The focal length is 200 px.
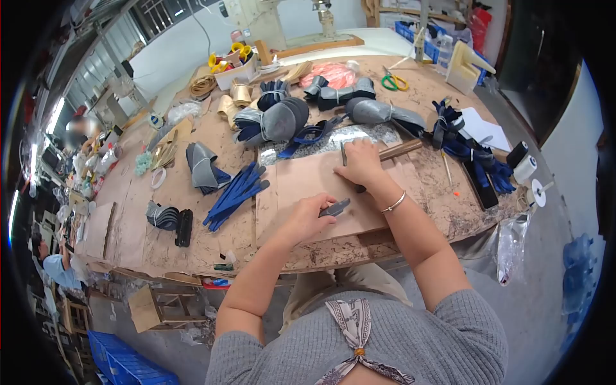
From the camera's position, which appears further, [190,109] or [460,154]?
[190,109]

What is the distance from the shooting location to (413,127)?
18.25 inches

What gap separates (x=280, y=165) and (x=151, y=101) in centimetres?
122.1

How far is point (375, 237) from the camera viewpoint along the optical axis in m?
0.402

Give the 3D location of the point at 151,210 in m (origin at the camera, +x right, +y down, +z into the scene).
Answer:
(-0.495, 0.065, 0.472)

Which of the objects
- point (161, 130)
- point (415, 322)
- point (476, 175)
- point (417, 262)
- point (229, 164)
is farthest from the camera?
point (161, 130)

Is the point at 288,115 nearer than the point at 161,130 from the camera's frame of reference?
Yes

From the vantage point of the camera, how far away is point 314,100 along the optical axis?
23.67 inches

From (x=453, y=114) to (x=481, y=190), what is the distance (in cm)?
26.6

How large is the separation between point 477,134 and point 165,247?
1006 millimetres

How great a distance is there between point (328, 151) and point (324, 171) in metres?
0.056

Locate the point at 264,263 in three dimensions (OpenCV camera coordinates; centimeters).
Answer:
(-8.0, 12.9, 32.6)

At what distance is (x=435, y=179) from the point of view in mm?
434

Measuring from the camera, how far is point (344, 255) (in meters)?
0.398

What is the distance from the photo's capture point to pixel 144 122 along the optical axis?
81.4 cm

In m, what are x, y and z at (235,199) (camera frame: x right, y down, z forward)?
(-0.189, 0.024, 0.476)

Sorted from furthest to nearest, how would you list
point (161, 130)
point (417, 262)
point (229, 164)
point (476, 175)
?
point (161, 130), point (229, 164), point (476, 175), point (417, 262)

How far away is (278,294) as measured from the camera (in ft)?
3.500

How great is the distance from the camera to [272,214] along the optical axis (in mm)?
446

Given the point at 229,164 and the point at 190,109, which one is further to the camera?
the point at 190,109

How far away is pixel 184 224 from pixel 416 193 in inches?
24.13

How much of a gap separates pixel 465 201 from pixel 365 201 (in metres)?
0.278

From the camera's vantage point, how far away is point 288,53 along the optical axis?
2.602 ft
